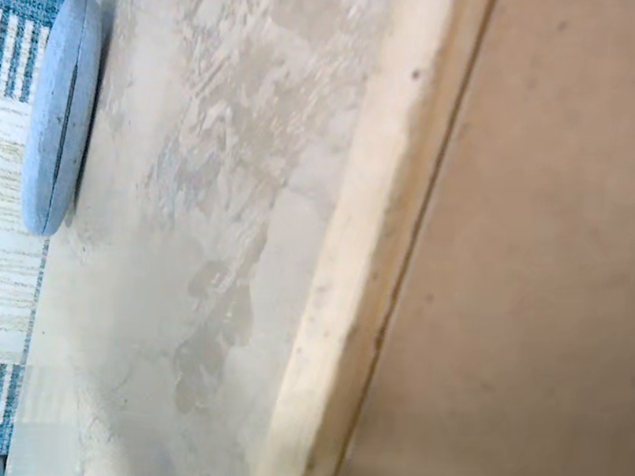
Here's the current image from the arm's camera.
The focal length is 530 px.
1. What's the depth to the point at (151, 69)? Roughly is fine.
0.27m
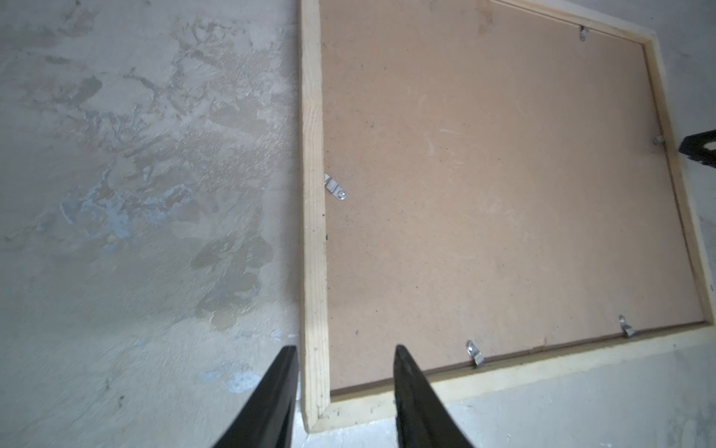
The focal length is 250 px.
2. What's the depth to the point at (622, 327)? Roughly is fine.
0.25m
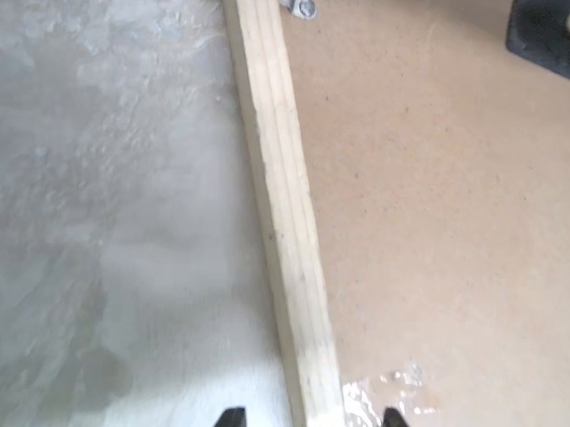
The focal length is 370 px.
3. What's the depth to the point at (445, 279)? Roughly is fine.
0.16m
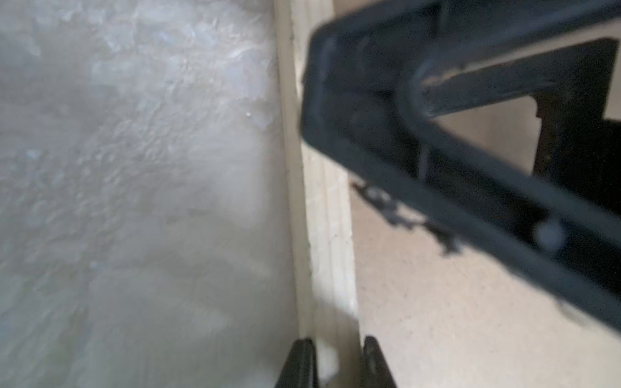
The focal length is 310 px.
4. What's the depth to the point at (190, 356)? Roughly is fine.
0.10m
